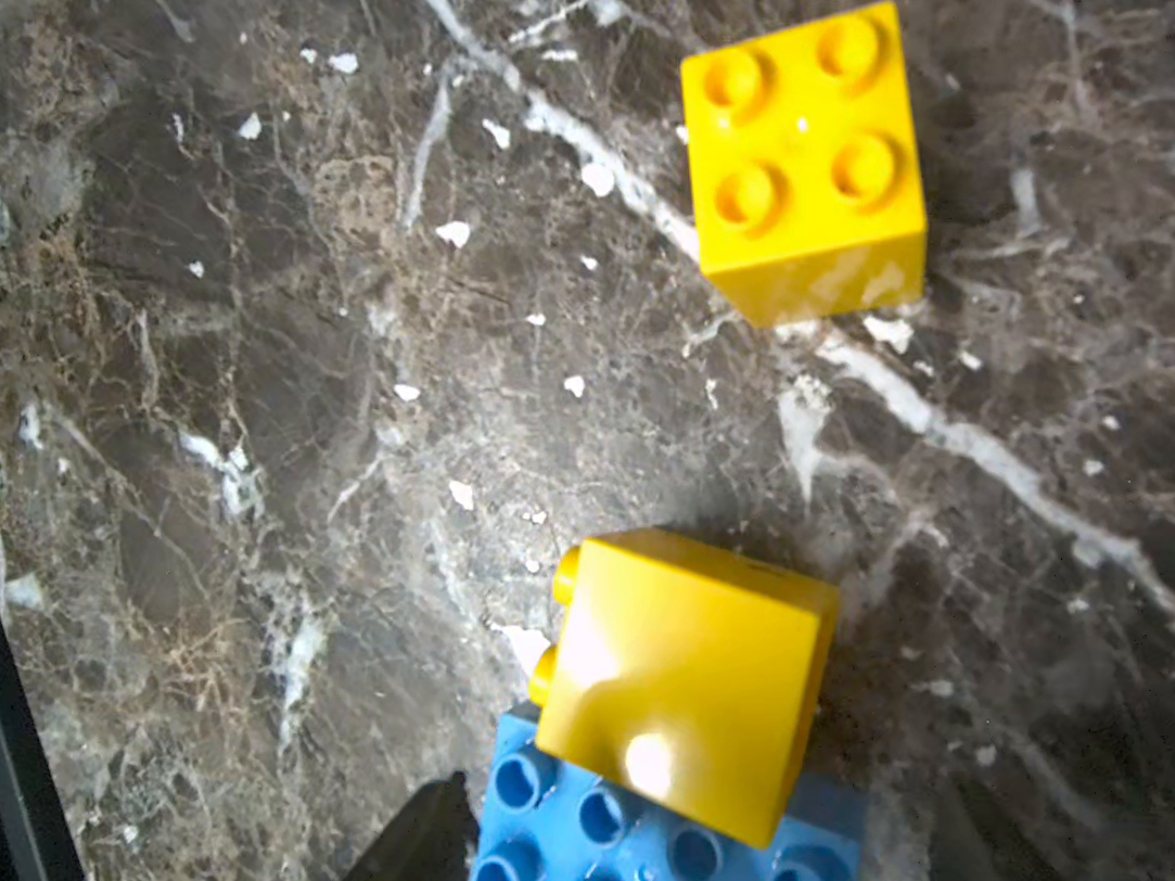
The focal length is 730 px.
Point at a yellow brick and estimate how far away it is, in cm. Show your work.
Position in the image: (685, 666)
Endpoints: (561, 640), (810, 721)
Size in the image = sqrt((810 - 561)^2 + (721 - 640)^2) = 262 px
Actual size: about 4.0 cm
Distance = focal length * actual size / size in the image = 730 * 4.0 / 262 = 11.1 cm
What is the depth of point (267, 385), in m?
0.18
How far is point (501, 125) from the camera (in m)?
0.16
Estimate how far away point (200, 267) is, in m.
0.19
